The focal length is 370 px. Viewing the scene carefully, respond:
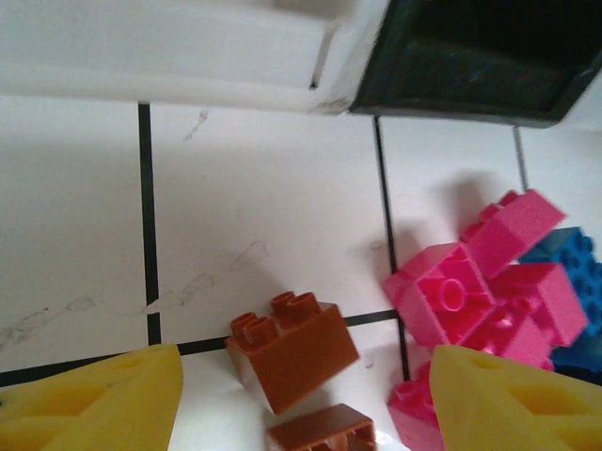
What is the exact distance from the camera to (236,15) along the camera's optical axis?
100 millimetres

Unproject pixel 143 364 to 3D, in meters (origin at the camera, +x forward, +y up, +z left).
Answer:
(0.079, -0.029, 0.033)

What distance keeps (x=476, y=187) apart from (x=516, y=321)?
0.241 feet

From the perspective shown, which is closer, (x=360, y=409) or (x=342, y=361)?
(x=342, y=361)

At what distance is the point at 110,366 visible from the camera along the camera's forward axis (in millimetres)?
78

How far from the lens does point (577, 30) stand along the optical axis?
6.22 inches

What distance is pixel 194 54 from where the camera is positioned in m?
0.102

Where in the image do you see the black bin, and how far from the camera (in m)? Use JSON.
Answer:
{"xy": [470, 66], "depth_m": 0.137}

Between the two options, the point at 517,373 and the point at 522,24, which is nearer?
the point at 517,373

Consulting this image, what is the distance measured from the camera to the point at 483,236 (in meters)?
0.165

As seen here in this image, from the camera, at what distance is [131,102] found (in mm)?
127

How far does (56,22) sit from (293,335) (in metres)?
0.101

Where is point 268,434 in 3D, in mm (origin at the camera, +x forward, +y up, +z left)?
(129, -72, 11)

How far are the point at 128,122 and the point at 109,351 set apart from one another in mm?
76

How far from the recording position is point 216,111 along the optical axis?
14.0 cm

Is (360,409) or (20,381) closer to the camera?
(20,381)

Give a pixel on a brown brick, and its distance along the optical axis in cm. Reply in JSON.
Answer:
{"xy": [292, 355], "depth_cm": 10.9}

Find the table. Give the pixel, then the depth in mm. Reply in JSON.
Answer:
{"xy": [75, 235], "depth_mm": 115}

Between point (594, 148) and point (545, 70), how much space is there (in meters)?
0.134

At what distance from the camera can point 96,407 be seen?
0.062 meters
